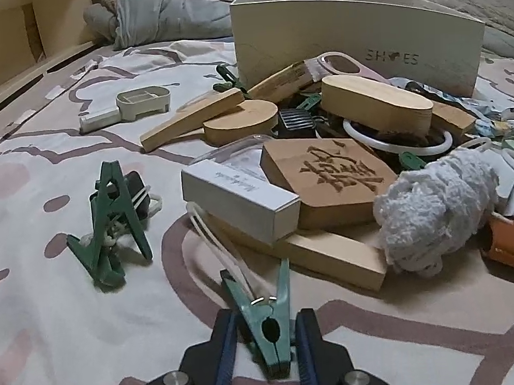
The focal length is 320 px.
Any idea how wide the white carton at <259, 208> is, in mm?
About 26 millimetres
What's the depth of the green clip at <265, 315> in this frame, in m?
About 0.118 metres
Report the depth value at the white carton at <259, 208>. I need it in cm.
About 13.7 centimetres
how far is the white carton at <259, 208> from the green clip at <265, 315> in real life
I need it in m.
About 0.046 metres
